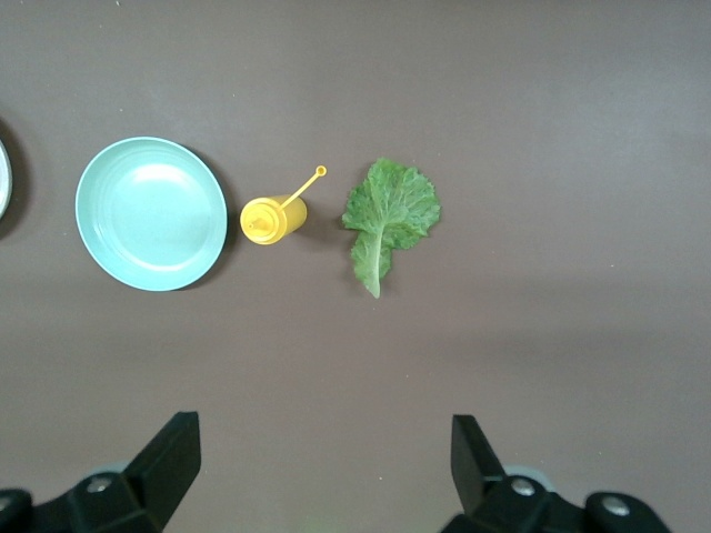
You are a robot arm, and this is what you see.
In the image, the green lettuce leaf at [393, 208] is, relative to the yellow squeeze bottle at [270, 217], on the right.
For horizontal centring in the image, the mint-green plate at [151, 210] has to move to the right.
